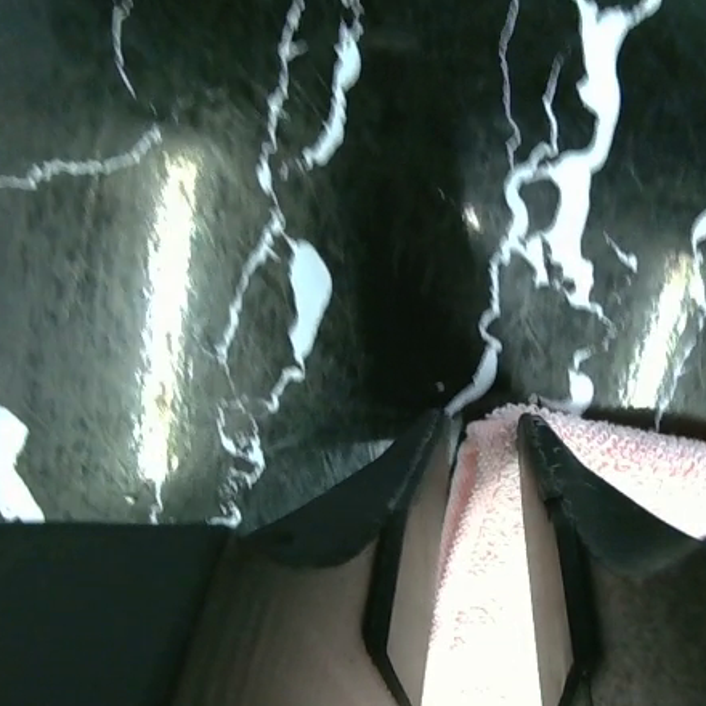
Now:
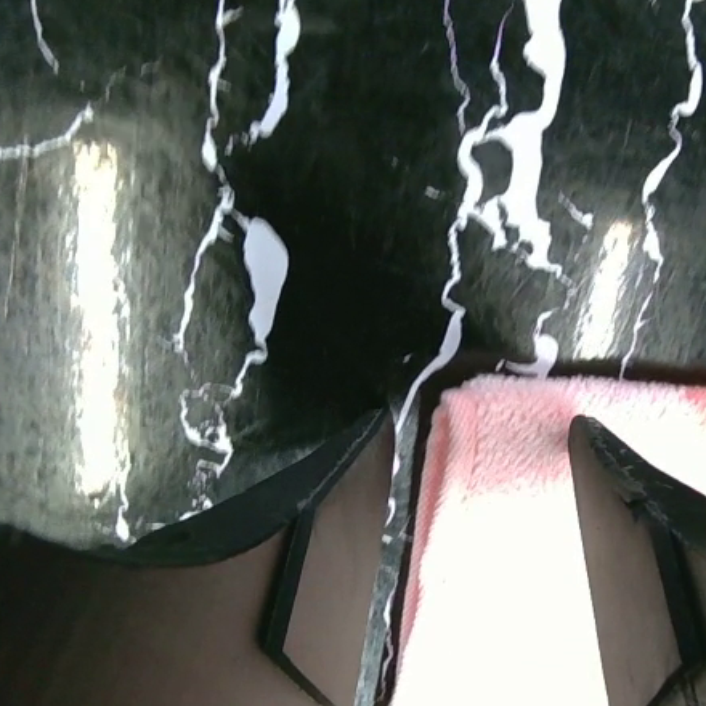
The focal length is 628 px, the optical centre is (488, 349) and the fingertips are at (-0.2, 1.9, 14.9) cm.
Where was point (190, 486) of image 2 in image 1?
[221, 494]
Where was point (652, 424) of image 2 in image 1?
[676, 479]
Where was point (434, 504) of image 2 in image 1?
[456, 533]
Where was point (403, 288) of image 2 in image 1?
[441, 317]
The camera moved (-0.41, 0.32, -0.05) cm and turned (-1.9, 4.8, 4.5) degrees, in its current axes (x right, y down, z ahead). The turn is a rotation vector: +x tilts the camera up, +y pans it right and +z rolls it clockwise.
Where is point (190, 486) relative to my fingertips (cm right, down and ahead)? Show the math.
Match in image 1: (221, 494)
Lens distortion: small
With the camera's turn undone = (221, 494) rotated by (1.9, -4.8, -4.5) degrees = (171, 501)
Disparity in x = 171 − 190 = -19 px
Pixels from centre = 171 − 488 = -317 px
Depth = (focal length × move right − pixels from centre × move ahead) ÷ disparity = (628 × (-0.41) − (-317) × (-0.05)) ÷ (-19) = (-257.48 − 15.85) ÷ (-19) = -273.33 ÷ (-19) = 14.4 cm
Right of the camera = (x − centre x) × depth ÷ focal length = (190 − 488) × 14.4 ÷ 628 = -6.8 cm
Down from the camera = (y − centre y) × depth ÷ focal length = (486 − 349) × 14.4 ÷ 628 = 3.1 cm
From the fingertips = (right, down, depth) − fingertips = (-6.8, 3.1, 14.4) − (-0.2, 1.9, 14.9) = (-6.6, 1.2, -0.5) cm
If I closed now, would that point be between the fingertips? no
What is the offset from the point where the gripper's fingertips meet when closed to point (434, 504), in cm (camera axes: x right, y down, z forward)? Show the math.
Match in image 1: (456, 533)
Lens distortion: small
With the camera's turn undone = (456, 533) rotated by (1.9, -4.8, -4.5) degrees = (417, 516)
Disparity in x = 417 − 434 = -17 px
Pixels from centre = 417 − 488 = -71 px
Depth = (focal length × move right − pixels from centre × move ahead) ÷ disparity = (628 × (-0.41) − (-71) × (-0.05)) ÷ (-17) = (-257.48 − 3.55) ÷ (-17) = -261.03 ÷ (-17) = 15.4 cm
Right of the camera = (x − centre x) × depth ÷ focal length = (434 − 488) × 15.4 ÷ 628 = -1.3 cm
Down from the camera = (y − centre y) × depth ÷ focal length = (504 − 349) × 15.4 ÷ 628 = 3.8 cm
From the fingertips = (right, down, depth) − fingertips = (-1.3, 3.8, 15.4) − (-0.2, 1.9, 14.9) = (-1.1, 1.9, 0.5) cm
If I closed now, would that point be between the fingertips? maybe
